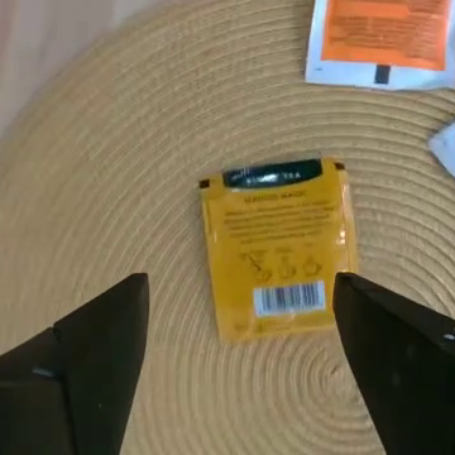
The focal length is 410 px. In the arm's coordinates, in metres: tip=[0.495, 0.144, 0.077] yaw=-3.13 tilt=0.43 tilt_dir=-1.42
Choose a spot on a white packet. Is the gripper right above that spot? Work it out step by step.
White packet: at (372, 54)
Going straight down, the gripper lands at: (245, 276)
Error right in the image ≈ 0.057 m
Error up in the image ≈ 0.100 m
Image right, in the arm's axes = (cos(yaw), sin(yaw)) = (cos(-3.13), sin(-3.13)) = (-1.000, -0.012)
Image up, in the arm's axes = (-sin(yaw), cos(yaw)) = (0.012, -1.000)
Move = error right × image right + error up × image up = 0.057 × (-1.000, -0.012) + 0.100 × (0.012, -1.000) = (-0.056, -0.101) m
Target = tip + move = (0.495, 0.144) + (-0.056, -0.101) = (0.439, 0.043) m
Length of the move = √((-0.056)² + (-0.101)²) = 0.115 m
Lined up (within 0.02 m)? 0.115 ≥ 0.02, so no
